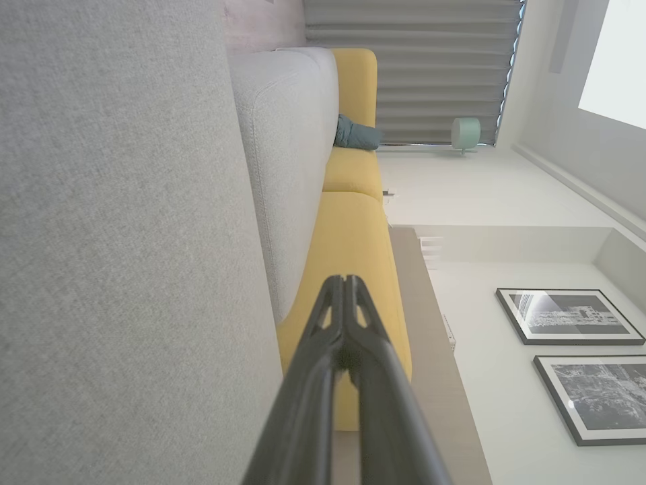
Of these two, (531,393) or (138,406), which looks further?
(531,393)

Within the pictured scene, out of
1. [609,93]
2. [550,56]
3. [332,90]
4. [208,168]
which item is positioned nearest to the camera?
[208,168]

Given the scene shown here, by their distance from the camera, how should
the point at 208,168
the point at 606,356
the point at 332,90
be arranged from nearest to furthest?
1. the point at 208,168
2. the point at 606,356
3. the point at 332,90

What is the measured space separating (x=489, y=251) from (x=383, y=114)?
6.995 ft

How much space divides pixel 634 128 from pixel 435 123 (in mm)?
1846

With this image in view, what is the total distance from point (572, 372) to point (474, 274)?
2.688 ft

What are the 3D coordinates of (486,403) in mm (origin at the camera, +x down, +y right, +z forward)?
(665, 675, 1278)

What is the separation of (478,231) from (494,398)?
3.574 feet

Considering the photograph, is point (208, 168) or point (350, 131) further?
point (350, 131)

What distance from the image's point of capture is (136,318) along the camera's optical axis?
196 mm

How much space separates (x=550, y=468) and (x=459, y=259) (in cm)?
132.4

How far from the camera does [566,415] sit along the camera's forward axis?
118.3 cm

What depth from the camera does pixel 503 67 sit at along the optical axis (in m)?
3.301

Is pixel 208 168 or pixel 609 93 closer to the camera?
pixel 208 168

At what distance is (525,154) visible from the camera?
131.54 inches

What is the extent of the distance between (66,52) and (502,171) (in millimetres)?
3345

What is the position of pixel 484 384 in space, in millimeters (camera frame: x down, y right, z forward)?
(620, 701, 1356)

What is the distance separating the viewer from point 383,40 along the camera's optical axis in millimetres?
3272

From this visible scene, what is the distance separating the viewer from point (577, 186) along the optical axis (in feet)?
8.213

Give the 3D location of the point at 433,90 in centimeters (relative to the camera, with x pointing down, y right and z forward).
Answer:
(-160.8, 116.4, 346.3)

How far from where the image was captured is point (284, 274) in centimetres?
77.0

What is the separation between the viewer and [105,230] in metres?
0.175

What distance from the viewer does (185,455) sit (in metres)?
0.245
